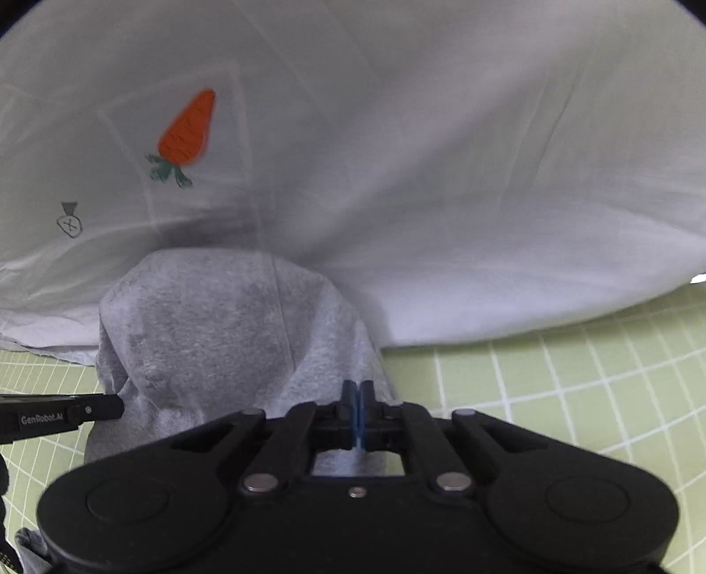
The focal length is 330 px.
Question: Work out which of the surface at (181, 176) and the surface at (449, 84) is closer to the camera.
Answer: The surface at (449, 84)

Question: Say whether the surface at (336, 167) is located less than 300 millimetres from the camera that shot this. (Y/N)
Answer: Y

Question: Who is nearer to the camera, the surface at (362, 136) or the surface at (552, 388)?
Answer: The surface at (362, 136)

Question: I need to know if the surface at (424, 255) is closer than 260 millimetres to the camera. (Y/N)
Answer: Y

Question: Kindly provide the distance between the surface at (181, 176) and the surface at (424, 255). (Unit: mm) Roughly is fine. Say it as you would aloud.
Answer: One hundred fifty-three millimetres

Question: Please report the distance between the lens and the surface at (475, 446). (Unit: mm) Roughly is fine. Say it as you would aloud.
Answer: Seventy millimetres

